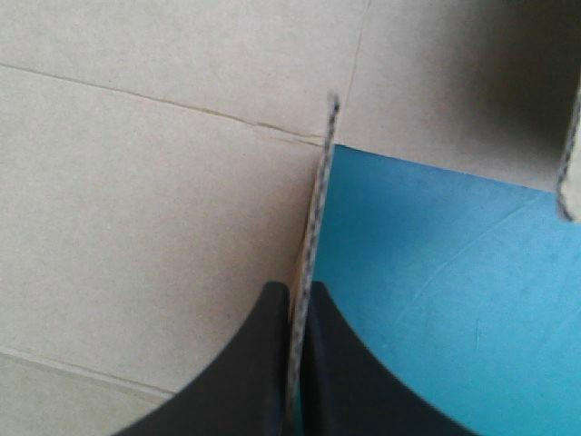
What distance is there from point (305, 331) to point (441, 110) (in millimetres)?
92

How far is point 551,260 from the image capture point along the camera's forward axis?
0.155 metres

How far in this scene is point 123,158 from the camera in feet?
0.539

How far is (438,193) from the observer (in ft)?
0.509

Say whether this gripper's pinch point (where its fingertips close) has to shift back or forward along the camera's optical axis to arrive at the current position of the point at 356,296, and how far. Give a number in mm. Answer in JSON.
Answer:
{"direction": "forward", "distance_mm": 43}

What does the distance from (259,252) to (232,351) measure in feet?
0.267

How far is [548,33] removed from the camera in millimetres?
142

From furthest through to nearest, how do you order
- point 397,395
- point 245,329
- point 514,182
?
1. point 514,182
2. point 245,329
3. point 397,395

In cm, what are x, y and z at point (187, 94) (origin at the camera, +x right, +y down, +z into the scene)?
(-3.6, -3.6, 15.8)

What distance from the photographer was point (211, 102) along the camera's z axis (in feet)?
0.518

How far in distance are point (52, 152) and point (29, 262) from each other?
0.146 feet

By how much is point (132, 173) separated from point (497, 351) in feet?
0.485

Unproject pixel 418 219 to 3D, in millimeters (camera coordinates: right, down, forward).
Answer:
(45, 8, 158)

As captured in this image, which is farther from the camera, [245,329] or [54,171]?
[54,171]

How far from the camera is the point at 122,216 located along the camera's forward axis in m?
0.168

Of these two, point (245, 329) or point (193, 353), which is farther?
point (193, 353)

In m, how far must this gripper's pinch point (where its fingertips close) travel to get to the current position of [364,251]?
0.049

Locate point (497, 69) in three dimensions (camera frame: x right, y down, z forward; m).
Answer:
(0.067, -0.041, 0.146)

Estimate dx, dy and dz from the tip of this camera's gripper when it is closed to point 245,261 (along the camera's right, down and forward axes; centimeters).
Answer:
(-1.8, -0.8, 4.4)

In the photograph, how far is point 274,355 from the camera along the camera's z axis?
0.083 meters

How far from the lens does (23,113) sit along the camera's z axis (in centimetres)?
16.6

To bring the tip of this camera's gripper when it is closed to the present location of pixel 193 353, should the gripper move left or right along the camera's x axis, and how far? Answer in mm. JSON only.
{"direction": "left", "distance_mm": 39}

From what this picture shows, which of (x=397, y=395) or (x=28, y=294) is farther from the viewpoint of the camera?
(x=28, y=294)

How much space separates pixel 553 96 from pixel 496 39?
26mm

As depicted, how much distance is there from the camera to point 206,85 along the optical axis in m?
0.157

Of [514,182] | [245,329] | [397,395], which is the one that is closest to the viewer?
[397,395]

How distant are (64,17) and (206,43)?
51mm
